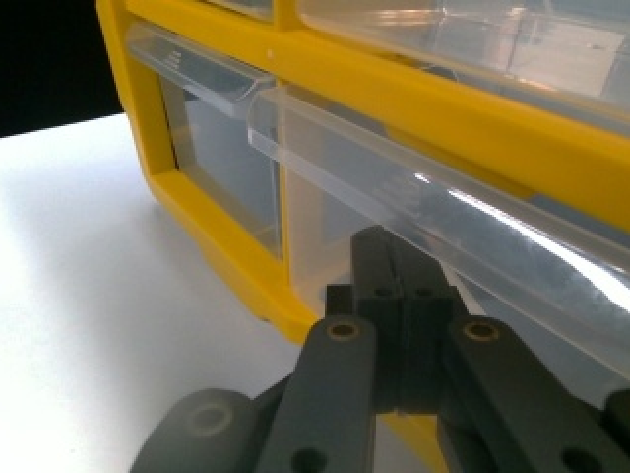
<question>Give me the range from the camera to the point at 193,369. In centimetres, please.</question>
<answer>Approx. 17.2 cm</answer>
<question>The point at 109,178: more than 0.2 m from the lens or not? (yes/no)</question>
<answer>Yes</answer>
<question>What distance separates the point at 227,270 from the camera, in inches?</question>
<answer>Approx. 7.9 in</answer>
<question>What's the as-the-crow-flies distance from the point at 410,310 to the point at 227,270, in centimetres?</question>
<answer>Approx. 13.6 cm</answer>
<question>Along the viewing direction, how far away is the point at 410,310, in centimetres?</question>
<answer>Approx. 7.8 cm</answer>
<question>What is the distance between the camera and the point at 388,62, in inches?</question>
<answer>Approx. 4.0 in</answer>
